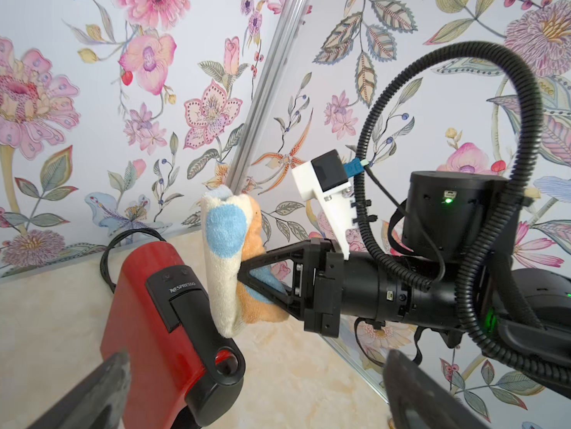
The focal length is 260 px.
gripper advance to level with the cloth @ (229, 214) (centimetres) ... 14.0
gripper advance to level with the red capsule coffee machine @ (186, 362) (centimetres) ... 10.7
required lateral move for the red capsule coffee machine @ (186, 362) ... left
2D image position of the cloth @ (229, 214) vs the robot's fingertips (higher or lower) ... higher
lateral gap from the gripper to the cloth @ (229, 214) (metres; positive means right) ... -0.025
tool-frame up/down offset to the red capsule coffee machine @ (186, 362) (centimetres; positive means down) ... 14.6
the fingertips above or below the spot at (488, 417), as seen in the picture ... above
